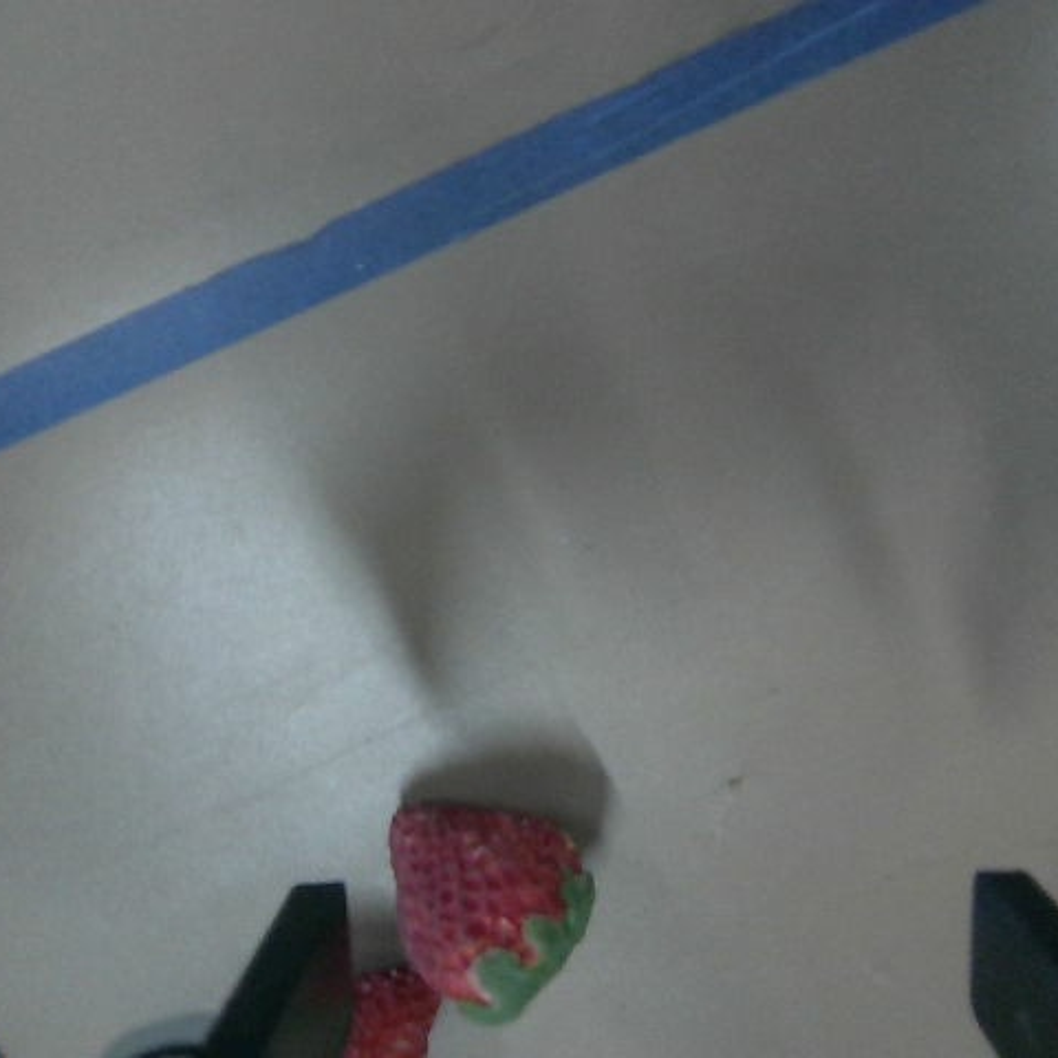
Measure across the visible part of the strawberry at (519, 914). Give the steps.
True span ≈ 3.1 cm
Edge pixels: (400, 914), (589, 914)
Span in pixels = 589 - 400 = 189 px
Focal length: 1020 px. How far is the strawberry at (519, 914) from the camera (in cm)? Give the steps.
Depth = focal length × true span / span in pixels = 1020 × 3.1 / 189 = 16.7 cm
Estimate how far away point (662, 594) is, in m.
0.171
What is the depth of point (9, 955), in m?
0.185
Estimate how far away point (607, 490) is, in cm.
16.5
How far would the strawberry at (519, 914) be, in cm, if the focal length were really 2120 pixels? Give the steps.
Depth = focal length × true span / span in pixels = 2120 × 3.1 / 189 = 34.8 cm
